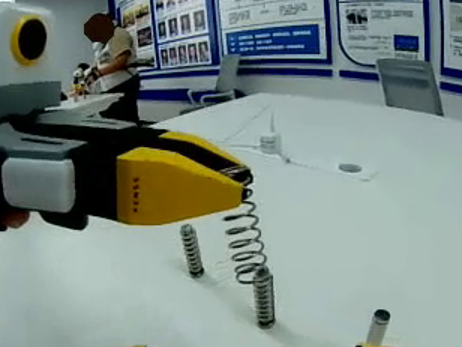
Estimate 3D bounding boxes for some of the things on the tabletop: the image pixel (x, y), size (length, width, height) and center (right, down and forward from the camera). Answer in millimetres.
small metal cylinder: [263, 278]; [15, 9, 56]; [26, 101, 235] mm

